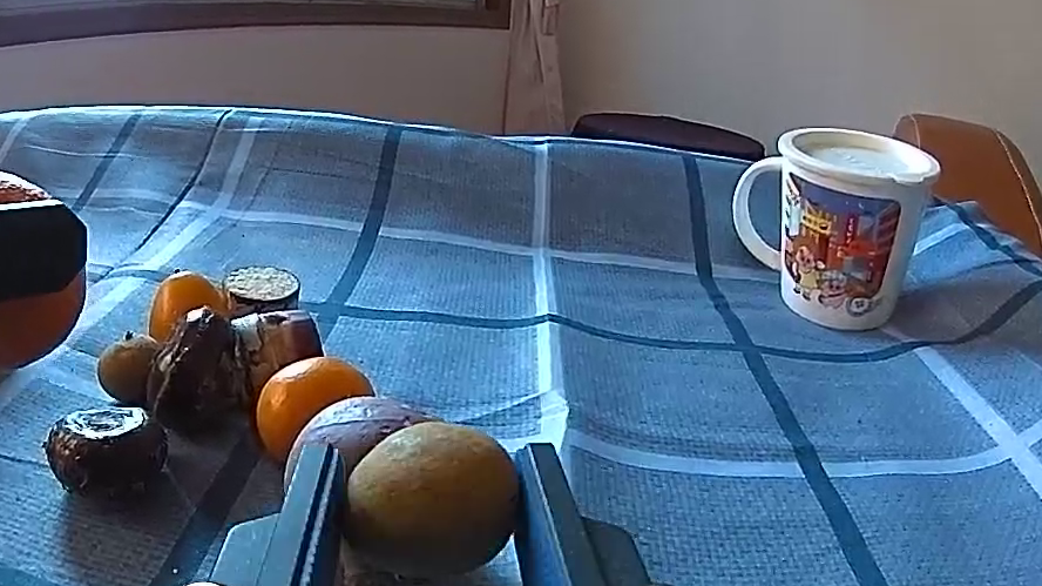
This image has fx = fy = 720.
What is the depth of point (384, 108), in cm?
202.2
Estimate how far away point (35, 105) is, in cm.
121.0
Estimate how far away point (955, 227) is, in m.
0.377
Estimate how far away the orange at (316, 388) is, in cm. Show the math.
Physical span ≈ 3.7 cm
Opposite edges: (258, 432), (349, 364)
Apparent span = sqrt((349 - 258)^2 + (432 - 364)^2) = 114 px
Depth = focal length * physical span / apparent span = 720 * 3.7 / 114 = 23.4 cm
